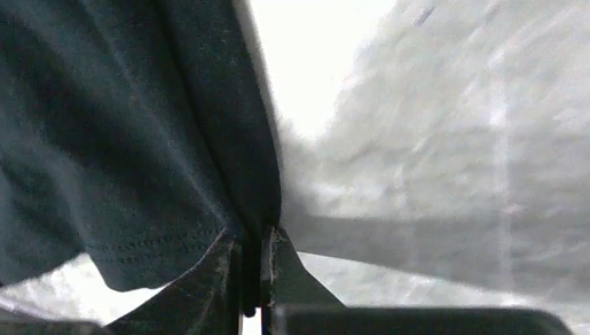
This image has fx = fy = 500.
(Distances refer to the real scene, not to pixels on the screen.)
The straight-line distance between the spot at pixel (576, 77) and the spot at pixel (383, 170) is 1.8 inches.
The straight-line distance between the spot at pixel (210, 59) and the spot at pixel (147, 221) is 2.7 inches.
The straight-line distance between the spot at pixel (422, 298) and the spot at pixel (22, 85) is 5.4 inches.
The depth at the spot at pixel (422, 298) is 5.6 inches.
